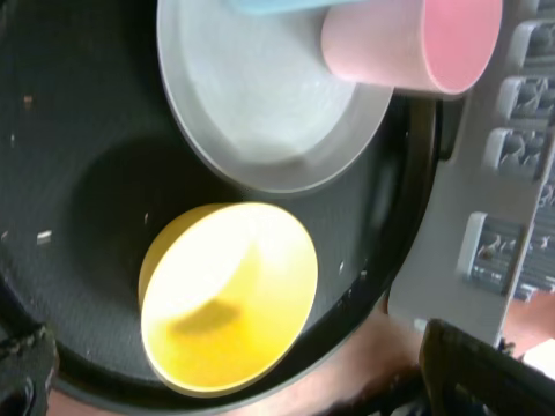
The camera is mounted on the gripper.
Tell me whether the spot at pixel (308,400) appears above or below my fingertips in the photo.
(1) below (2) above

1

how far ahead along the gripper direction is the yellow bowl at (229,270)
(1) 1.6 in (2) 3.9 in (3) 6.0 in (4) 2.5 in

3

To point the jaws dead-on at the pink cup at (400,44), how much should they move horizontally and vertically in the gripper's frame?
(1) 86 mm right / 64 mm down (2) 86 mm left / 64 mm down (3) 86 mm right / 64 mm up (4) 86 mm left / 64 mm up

3

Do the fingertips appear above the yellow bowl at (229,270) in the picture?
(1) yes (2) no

2

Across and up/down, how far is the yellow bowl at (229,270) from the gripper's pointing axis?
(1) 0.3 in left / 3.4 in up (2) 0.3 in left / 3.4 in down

2

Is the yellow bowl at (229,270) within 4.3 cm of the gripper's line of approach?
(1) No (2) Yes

1

